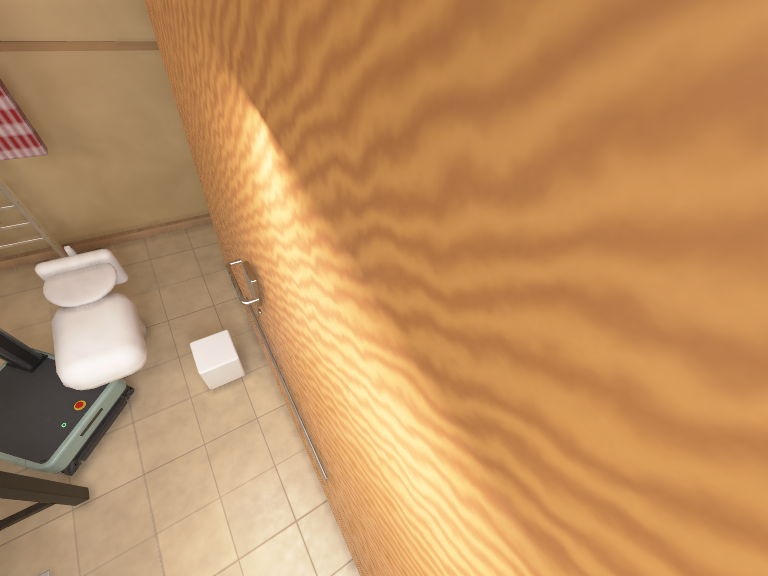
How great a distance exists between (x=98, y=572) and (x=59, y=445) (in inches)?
23.90

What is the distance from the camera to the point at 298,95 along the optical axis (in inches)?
14.27

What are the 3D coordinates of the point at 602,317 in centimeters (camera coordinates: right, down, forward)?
(10.3, 1.4, 15.4)

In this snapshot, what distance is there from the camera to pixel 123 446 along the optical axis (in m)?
1.802

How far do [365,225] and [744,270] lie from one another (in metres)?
0.266

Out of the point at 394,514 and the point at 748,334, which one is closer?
the point at 748,334

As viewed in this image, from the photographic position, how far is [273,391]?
2.120 metres

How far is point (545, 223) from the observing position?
16.3 cm

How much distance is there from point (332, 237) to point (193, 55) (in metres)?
0.764

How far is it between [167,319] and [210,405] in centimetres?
71.4

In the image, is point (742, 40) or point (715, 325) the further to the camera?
point (715, 325)

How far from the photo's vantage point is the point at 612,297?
0.484 ft

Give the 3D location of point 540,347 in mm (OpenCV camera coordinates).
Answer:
(91, 35, 192)

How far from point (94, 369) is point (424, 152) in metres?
2.016

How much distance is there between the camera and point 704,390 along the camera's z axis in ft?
0.424

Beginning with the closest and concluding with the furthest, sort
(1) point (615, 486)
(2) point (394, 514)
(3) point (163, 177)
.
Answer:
(1) point (615, 486) → (2) point (394, 514) → (3) point (163, 177)

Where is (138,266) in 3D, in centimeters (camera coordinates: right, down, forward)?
(-184.4, -16.1, 246.3)

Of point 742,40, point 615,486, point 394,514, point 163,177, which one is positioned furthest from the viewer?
point 163,177

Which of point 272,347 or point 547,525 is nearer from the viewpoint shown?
point 547,525

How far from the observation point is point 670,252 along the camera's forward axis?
12.4 cm

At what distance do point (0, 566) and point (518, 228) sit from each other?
2.540m

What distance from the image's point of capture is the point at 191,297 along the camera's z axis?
94.35 inches

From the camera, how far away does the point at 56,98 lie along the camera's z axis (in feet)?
5.847
